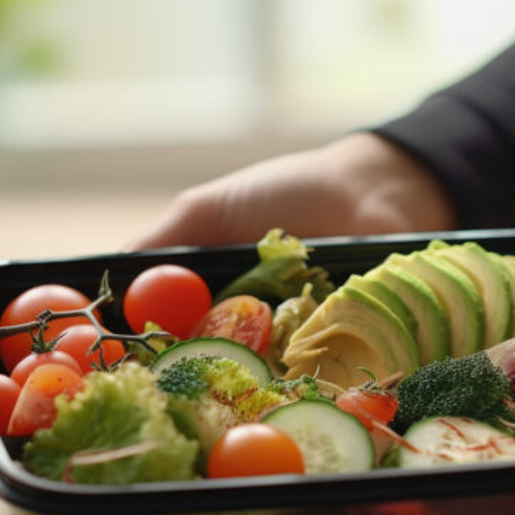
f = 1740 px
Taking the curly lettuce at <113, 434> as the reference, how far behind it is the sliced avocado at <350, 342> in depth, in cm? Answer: 9.6 cm
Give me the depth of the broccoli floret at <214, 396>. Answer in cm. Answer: 51.8 cm
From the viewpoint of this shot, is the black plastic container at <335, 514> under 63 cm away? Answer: yes
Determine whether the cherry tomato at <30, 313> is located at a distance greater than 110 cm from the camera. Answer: no
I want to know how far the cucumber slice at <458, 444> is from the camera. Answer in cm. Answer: 50.0 cm
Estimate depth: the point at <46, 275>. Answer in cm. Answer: 60.0 cm
